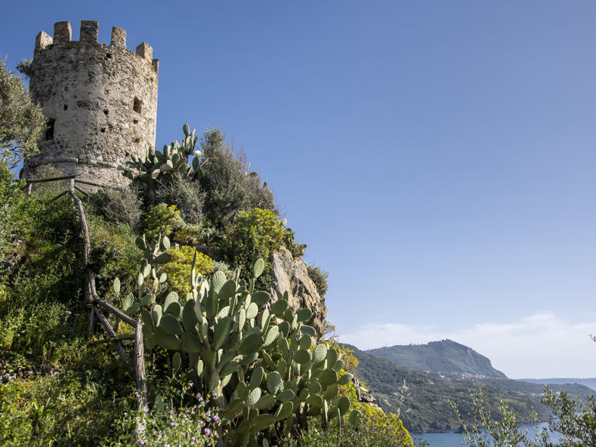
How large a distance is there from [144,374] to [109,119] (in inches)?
475

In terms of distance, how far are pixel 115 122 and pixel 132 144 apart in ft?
3.06

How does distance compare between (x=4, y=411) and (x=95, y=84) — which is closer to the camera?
(x=4, y=411)

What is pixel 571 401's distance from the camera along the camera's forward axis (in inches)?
194

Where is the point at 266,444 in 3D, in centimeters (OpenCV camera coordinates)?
(-39, 273, 496)

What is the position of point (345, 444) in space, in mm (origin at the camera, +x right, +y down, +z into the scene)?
(580, 2685, 4849)

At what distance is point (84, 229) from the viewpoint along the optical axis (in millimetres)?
7990

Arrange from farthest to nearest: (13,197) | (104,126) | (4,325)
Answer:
1. (104,126)
2. (13,197)
3. (4,325)

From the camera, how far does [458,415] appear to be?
5.01m

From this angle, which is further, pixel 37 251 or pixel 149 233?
pixel 149 233

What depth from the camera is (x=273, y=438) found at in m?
5.76

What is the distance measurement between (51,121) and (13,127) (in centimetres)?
632

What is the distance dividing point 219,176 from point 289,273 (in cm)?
460

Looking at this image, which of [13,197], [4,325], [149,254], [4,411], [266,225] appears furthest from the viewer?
[266,225]

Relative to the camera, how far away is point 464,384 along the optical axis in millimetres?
47028

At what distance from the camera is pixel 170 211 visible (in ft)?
33.6

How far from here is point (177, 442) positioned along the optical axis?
3.84m

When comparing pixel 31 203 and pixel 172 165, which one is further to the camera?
pixel 172 165

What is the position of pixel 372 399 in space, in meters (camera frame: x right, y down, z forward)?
(1.78, 4.19, 9.46)

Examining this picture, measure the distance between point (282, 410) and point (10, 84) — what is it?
30.1 ft

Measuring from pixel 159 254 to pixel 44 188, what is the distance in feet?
20.8

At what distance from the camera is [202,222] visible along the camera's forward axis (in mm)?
11284

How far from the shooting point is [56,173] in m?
13.4
